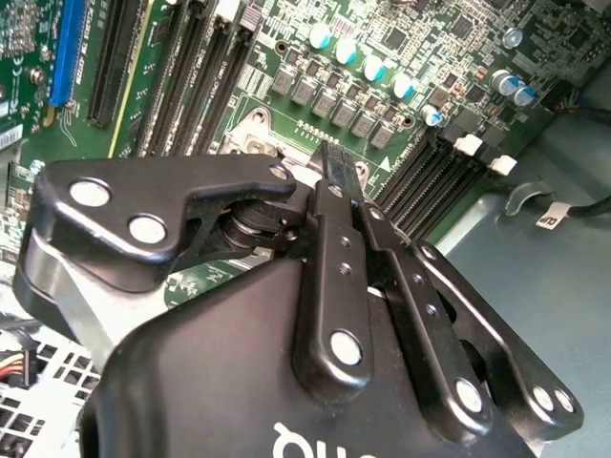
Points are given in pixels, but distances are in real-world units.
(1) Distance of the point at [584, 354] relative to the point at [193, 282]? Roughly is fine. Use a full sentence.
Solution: As the crow flies, the point at [193, 282] to the point at [584, 354] is 21cm.
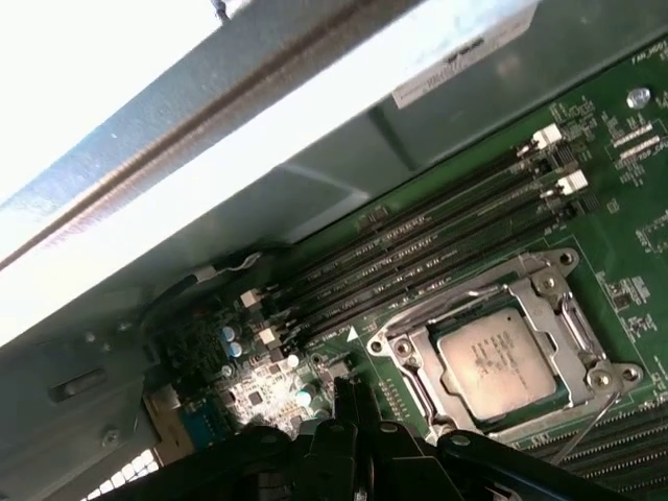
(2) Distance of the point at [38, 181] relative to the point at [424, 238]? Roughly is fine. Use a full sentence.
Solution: As the crow flies, the point at [424, 238] to the point at [38, 181] is 16cm.
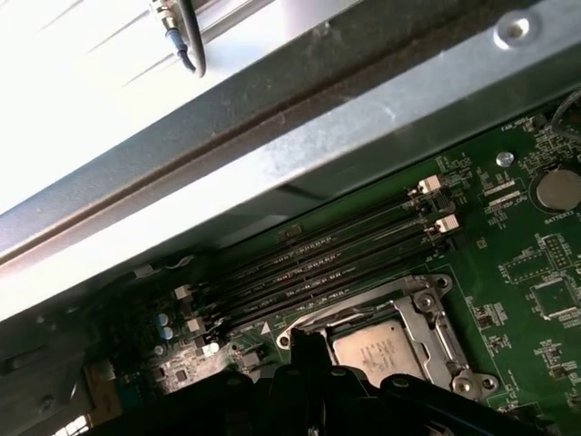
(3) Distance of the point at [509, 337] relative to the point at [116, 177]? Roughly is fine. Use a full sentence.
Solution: As the crow flies, the point at [116, 177] to the point at [509, 337] is 20cm.
